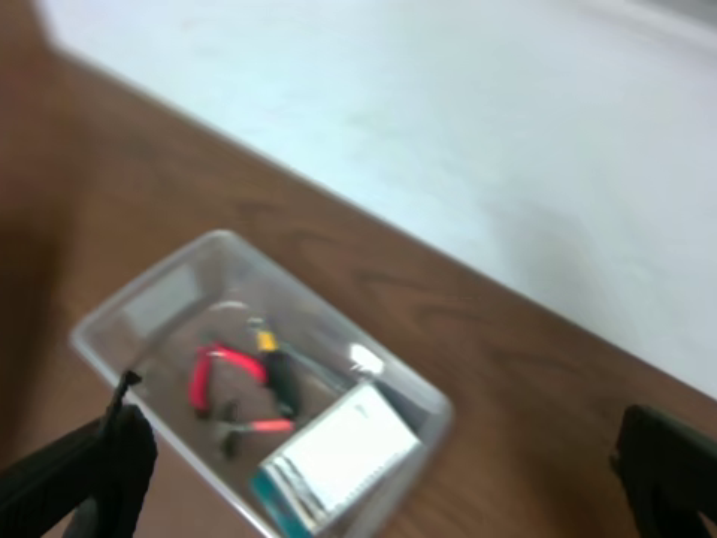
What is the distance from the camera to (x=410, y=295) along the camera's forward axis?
626 millimetres

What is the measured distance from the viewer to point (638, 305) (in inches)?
20.98

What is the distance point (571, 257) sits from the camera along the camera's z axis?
21.43 inches

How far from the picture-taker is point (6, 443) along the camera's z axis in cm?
48.3

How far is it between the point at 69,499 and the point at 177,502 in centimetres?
45.2

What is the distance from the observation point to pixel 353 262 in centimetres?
64.9

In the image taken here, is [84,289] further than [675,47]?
Yes

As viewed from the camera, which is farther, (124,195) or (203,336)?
(124,195)

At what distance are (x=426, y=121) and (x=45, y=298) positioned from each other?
48.4 cm

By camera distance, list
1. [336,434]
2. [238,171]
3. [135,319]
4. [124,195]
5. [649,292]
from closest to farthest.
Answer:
[336,434], [649,292], [135,319], [124,195], [238,171]

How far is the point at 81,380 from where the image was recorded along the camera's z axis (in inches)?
20.70

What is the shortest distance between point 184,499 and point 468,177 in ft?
1.458

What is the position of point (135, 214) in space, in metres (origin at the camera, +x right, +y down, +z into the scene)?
(-0.300, -0.074, 0.665)

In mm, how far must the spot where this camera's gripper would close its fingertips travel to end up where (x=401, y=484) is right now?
437

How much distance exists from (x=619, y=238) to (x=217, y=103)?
579mm

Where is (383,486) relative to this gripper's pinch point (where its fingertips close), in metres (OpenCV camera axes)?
(0.021, 0.185, 0.393)

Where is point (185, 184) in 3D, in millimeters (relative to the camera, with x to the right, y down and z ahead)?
(-246, -121, 705)

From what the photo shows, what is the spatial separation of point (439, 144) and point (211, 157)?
0.373m

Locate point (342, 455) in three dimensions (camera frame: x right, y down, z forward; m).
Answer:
(-0.014, 0.180, 0.471)

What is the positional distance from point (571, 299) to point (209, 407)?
0.440m

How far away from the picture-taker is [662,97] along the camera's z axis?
0.382m

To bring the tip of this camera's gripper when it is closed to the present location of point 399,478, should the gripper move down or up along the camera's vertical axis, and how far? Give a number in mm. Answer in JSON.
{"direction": "down", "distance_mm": 180}

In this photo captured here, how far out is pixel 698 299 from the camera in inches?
18.94

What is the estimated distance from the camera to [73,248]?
2.045 feet

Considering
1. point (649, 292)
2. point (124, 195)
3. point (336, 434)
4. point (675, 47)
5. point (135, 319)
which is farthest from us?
point (124, 195)

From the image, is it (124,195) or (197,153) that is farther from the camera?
(197,153)

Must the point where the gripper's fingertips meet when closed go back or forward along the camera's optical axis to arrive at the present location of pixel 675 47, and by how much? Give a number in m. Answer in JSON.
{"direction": "forward", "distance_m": 0.261}
